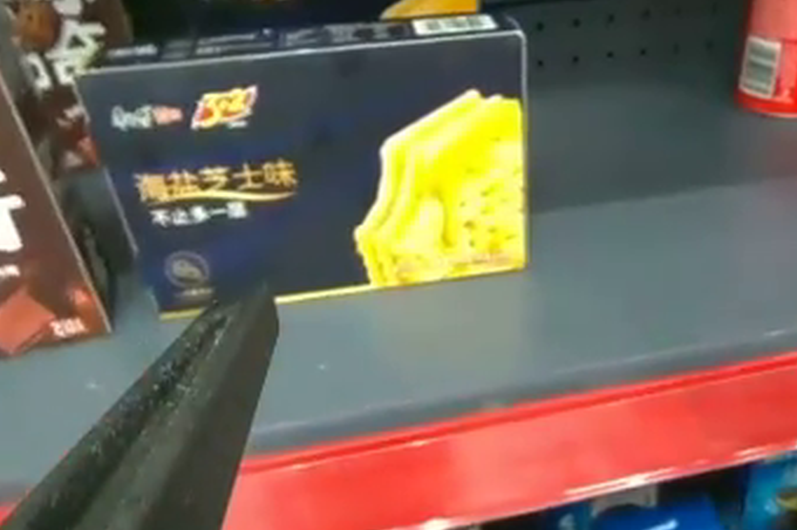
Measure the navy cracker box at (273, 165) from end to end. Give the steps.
True span ≈ 15.9 cm
Edges: (111, 185), (525, 136)
Span in the image = √((525 − 111)² + (185 − 136)²) = 417 px
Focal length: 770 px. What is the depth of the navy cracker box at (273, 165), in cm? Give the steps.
Distance from the camera = focal length × true span ÷ span in the image = 770 × 15.9 ÷ 417 = 29.4 cm
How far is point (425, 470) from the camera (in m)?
0.28
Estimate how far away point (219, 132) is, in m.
0.28
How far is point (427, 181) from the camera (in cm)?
31.6
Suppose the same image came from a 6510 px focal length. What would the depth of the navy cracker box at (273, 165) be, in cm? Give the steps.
Distance from the camera = focal length × true span ÷ span in the image = 6510 × 15.9 ÷ 417 = 248.2 cm
